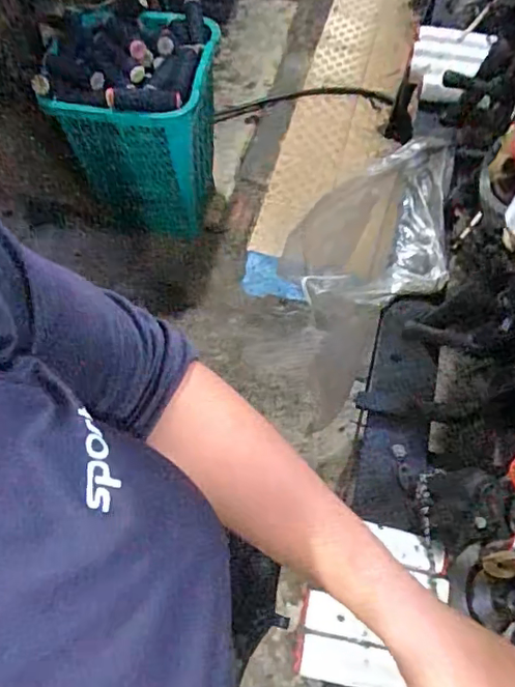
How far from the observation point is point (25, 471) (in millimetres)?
233

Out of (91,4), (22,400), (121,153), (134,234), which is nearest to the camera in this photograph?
(22,400)

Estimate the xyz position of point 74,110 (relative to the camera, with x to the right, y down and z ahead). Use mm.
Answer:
(-440, -559, 1427)

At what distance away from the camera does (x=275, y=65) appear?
7.072 feet

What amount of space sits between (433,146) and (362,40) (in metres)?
1.380

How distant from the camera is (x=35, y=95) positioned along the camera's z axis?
1.442m

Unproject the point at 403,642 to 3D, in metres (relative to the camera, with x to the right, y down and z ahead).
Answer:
(0.081, 0.166, 0.320)

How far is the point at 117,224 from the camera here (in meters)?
1.757

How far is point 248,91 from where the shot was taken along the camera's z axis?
2.062 meters

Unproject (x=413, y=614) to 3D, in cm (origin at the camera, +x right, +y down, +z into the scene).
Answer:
(8.8, 15.2, 32.3)

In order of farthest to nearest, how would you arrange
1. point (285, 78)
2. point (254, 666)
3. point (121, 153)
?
point (285, 78), point (121, 153), point (254, 666)

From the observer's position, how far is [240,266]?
1743 millimetres

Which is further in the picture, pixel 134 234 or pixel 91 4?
pixel 134 234

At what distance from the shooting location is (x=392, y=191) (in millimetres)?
1051

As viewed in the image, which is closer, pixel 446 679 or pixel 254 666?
pixel 446 679

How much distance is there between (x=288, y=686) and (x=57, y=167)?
143.3 centimetres

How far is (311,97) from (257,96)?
0.614ft

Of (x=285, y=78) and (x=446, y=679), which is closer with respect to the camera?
(x=446, y=679)

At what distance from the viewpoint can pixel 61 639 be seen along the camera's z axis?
8.51 inches

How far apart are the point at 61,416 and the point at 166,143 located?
1342mm

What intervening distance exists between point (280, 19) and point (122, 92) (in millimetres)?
1069

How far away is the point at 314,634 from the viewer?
648mm

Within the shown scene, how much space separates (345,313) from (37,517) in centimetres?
75.9
